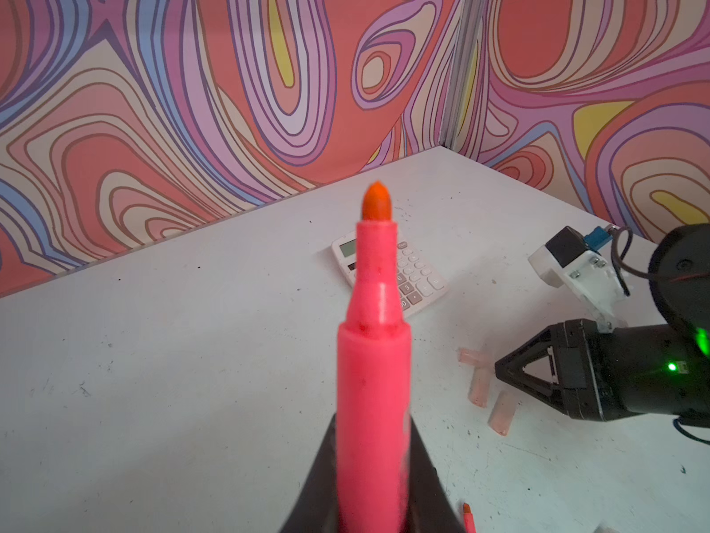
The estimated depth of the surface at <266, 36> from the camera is 19 inches.
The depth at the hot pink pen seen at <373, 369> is 2 inches.
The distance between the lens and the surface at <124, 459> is 11 inches.
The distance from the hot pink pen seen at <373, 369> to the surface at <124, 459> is 13 inches.
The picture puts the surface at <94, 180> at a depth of 18 inches.
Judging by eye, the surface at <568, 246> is 10 inches from the camera.
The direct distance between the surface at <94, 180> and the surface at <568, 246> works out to 24 inches.
